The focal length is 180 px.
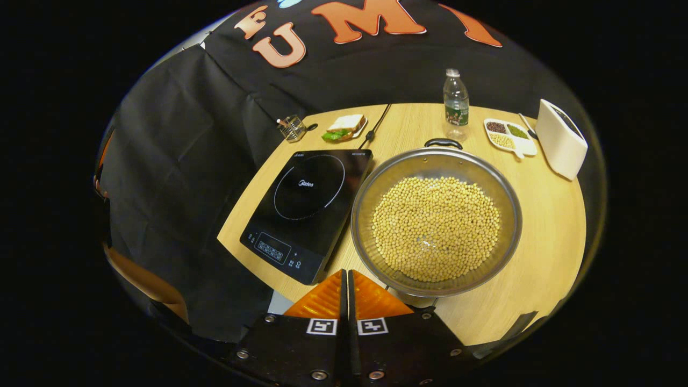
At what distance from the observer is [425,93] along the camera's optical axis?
501mm

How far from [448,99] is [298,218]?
46.6 cm

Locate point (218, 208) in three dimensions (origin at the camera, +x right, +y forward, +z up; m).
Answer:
(-0.708, 0.775, -0.070)

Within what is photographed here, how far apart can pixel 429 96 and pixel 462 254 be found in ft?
2.117

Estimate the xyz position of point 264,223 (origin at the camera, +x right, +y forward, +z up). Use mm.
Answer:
(-196, 381, -72)

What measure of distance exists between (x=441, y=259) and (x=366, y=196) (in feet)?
0.558

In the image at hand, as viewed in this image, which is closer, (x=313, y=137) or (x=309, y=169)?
(x=309, y=169)

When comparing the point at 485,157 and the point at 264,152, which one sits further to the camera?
the point at 264,152

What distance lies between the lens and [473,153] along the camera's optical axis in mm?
327

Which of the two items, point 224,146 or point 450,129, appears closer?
point 450,129

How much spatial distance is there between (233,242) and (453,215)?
60.6 centimetres

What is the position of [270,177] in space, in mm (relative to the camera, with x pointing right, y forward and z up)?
(-280, 595, 87)

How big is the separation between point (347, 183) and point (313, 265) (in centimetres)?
19.9

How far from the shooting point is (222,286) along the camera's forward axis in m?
0.728

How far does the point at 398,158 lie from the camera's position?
0.299 meters

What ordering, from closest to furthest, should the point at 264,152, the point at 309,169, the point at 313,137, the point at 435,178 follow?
the point at 435,178, the point at 309,169, the point at 313,137, the point at 264,152

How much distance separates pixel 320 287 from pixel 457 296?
0.244 meters

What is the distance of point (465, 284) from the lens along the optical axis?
148mm

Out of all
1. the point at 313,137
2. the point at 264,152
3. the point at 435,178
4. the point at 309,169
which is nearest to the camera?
the point at 435,178

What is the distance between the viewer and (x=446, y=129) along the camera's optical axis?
371 mm

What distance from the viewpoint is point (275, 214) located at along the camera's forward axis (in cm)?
38.6

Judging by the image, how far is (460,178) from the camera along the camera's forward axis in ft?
0.879

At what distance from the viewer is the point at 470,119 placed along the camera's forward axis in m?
0.403
